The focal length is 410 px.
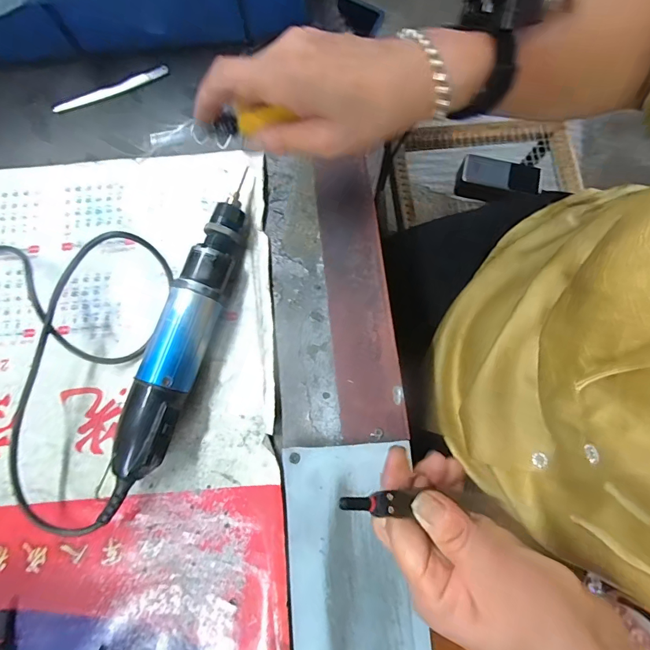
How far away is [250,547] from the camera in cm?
29.6

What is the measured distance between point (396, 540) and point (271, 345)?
165 millimetres

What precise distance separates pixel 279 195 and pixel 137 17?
18.8 centimetres

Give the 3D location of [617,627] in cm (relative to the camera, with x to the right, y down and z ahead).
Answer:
(15.5, 16.0, 21.7)

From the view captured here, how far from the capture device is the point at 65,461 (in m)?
0.313

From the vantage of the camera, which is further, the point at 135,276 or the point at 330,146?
the point at 135,276

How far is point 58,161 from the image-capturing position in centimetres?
36.3

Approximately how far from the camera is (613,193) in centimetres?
39.2

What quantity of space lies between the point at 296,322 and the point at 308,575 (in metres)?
0.183

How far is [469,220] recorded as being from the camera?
0.490 metres

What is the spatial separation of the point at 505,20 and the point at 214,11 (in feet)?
0.772

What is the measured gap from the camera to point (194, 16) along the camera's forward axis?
0.344 metres

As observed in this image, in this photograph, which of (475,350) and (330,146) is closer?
(330,146)

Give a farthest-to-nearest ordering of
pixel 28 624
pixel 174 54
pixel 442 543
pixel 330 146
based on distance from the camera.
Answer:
1. pixel 174 54
2. pixel 28 624
3. pixel 330 146
4. pixel 442 543

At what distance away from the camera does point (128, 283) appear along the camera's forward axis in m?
0.336

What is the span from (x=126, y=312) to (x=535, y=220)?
391 mm

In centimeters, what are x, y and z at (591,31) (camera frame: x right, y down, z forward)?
(16.9, -18.7, 26.1)

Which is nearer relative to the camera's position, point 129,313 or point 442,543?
point 442,543

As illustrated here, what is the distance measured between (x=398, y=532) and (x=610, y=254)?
19.7cm

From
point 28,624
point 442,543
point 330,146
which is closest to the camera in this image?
point 442,543

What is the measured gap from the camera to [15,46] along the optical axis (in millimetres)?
354

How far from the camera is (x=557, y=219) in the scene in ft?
1.284

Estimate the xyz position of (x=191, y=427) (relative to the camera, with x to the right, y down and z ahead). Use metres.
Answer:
(-0.102, 0.079, 0.315)
